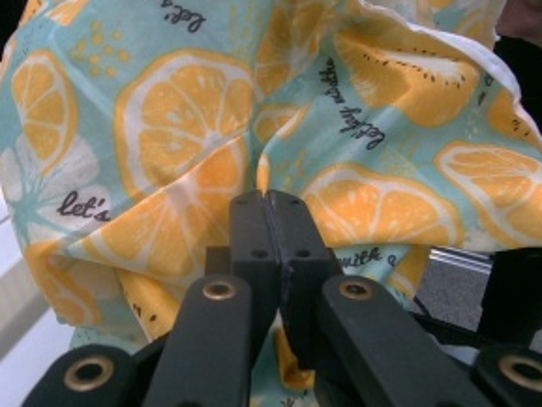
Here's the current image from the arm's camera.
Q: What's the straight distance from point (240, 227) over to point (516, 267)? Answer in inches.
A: approx. 19.0 inches
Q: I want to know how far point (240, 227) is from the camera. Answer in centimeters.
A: approx. 9.0 centimeters
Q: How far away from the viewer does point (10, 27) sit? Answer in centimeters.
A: approx. 126.0 centimeters
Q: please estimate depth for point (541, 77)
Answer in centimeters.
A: approx. 40.2 centimeters
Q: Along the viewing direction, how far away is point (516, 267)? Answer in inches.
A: approx. 18.9 inches
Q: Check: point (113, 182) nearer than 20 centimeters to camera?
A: yes
